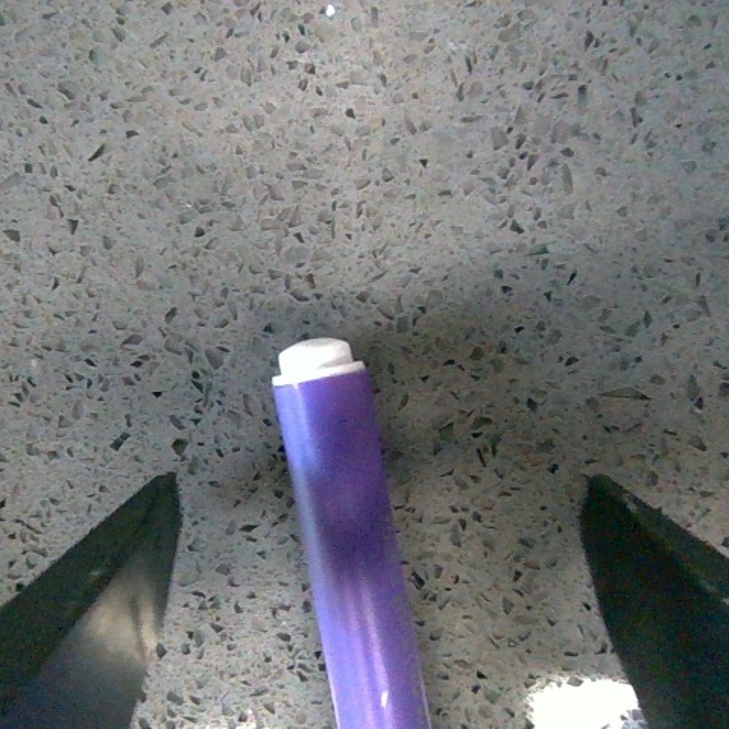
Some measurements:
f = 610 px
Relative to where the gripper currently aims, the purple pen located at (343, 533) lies 0.5cm to the left and 0.0cm down.
